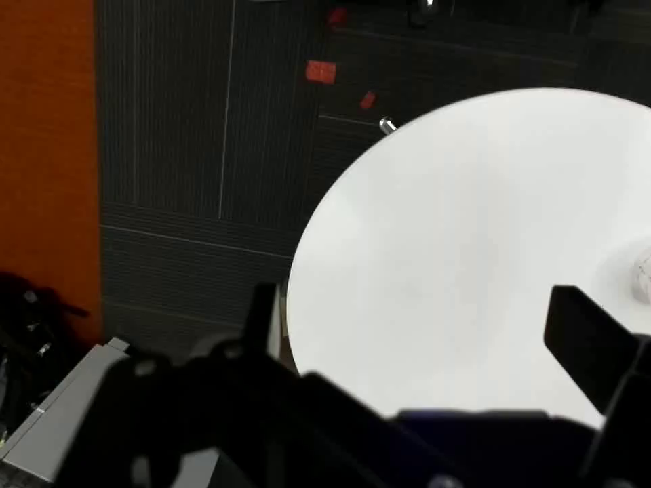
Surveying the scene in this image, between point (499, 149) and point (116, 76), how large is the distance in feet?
3.51

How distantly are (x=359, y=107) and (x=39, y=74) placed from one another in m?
0.84

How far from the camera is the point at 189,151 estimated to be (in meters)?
1.33

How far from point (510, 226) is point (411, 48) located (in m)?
0.73

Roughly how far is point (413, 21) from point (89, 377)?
4.093ft

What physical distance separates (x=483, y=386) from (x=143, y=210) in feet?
3.50

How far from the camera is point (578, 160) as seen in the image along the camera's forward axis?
0.58 metres

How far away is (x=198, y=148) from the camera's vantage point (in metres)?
1.33

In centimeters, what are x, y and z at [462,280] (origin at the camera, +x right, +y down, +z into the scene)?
(17.6, 4.7, 64.3)

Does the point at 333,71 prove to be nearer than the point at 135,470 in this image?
No

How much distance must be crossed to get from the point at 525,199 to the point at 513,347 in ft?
0.68

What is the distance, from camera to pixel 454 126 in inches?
22.59

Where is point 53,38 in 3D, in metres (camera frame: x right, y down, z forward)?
(-0.692, -0.523, 1.260)

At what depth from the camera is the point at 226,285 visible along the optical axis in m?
1.46

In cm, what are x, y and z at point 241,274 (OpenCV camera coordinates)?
(-24.3, 9.0, 143.8)

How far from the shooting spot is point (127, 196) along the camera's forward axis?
4.591ft

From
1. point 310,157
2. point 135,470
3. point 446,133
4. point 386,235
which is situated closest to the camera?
point 135,470

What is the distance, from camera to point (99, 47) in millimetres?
1257

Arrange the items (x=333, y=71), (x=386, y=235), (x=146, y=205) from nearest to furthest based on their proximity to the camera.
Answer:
(x=386, y=235) < (x=333, y=71) < (x=146, y=205)

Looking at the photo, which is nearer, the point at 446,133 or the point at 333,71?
the point at 446,133

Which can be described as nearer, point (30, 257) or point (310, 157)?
point (310, 157)

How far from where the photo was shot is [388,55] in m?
1.20

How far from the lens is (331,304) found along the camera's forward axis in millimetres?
668
